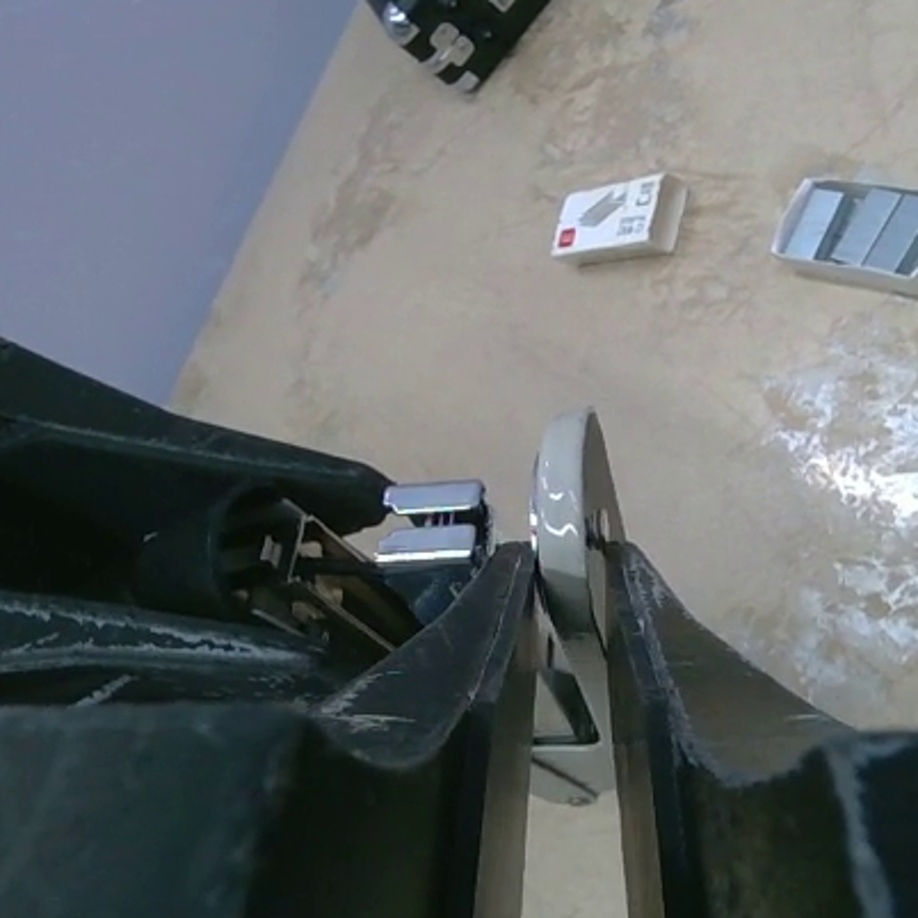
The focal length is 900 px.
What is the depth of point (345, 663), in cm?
15.1
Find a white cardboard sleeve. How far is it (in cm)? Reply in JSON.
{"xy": [615, 222], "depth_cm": 36.0}
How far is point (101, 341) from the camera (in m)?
0.633
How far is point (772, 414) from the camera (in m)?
0.302
